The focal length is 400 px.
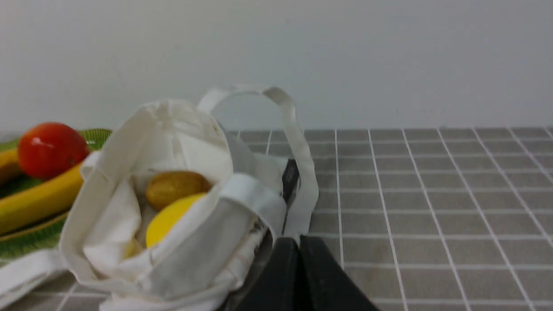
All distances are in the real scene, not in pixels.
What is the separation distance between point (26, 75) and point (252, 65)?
34.6cm

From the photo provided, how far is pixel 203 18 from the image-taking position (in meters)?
0.545

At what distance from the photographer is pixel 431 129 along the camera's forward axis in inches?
23.74

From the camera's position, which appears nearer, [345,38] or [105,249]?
[105,249]

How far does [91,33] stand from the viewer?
57.4 centimetres

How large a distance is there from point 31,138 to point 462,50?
1.806ft

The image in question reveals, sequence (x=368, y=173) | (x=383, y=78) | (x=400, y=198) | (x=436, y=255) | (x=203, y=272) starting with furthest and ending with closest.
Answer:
(x=383, y=78) > (x=368, y=173) > (x=400, y=198) > (x=436, y=255) > (x=203, y=272)

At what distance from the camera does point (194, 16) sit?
0.545 meters

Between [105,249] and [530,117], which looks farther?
[530,117]

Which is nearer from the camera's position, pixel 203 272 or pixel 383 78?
pixel 203 272

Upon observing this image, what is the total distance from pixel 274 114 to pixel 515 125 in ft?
1.152

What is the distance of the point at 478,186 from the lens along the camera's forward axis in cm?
46.9

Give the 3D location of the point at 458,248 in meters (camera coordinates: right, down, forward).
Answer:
(0.173, 0.089, 0.381)

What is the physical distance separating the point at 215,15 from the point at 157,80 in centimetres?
13.6

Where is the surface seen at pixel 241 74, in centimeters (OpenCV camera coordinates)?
(-5.0, -11.6, 58.4)

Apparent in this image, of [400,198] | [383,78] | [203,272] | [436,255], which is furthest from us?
[383,78]

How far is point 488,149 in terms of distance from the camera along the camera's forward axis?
1.767ft

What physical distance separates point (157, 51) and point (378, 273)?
0.422 metres

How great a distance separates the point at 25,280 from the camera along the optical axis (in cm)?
31.3

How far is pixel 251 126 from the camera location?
0.635 metres

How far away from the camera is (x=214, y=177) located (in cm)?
47.0

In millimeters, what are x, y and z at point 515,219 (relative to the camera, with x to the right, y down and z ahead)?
(246, 66, 412)

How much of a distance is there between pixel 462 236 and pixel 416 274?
7.5cm
